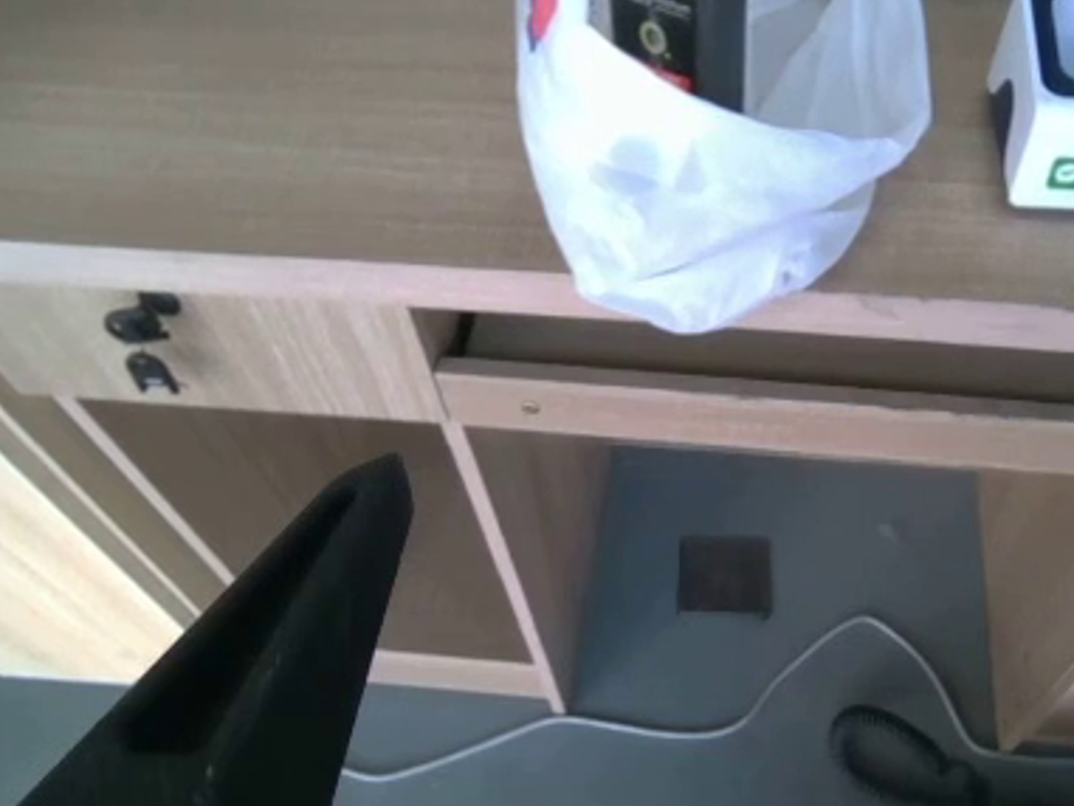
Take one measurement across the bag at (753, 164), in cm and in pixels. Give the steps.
Real span ~ 17.2 cm
Opposite edges: (531, 164), (897, 164)
Apparent span = 897 - 531 = 366 px
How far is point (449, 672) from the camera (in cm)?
102.4
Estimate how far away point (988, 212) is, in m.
0.48
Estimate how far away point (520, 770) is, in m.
1.04
